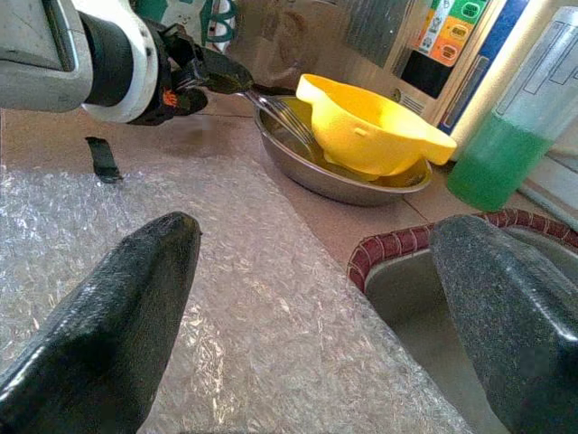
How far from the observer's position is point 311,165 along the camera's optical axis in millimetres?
252

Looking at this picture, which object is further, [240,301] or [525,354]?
[240,301]

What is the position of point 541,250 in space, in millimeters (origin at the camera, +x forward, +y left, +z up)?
(373, -262, -40)

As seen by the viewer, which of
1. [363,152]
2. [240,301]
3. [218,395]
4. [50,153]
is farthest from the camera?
[363,152]

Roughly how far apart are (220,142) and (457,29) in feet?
0.831

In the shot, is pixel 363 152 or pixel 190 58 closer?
pixel 190 58

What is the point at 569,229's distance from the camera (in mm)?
379

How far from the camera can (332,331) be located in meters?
0.162

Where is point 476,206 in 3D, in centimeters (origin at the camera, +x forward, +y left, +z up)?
(35.1, -18.2, 0.5)

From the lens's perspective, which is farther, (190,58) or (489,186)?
(489,186)

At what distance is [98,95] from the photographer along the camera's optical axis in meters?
0.199

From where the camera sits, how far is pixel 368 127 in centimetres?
27.1

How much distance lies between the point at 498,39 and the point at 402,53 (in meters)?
0.097

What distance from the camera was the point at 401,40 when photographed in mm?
388

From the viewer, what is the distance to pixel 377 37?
402 mm

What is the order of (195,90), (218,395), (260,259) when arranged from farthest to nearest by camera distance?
(195,90), (260,259), (218,395)

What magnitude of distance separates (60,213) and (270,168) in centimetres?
15.6

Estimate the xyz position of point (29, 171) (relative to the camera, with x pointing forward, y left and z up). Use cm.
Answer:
(19.5, 14.0, 2.2)

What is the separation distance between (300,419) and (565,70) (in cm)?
31.9

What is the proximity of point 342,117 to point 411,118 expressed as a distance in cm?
9.2

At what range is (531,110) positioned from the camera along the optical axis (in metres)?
0.301

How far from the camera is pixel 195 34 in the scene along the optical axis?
38.9cm

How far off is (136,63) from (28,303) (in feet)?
0.446
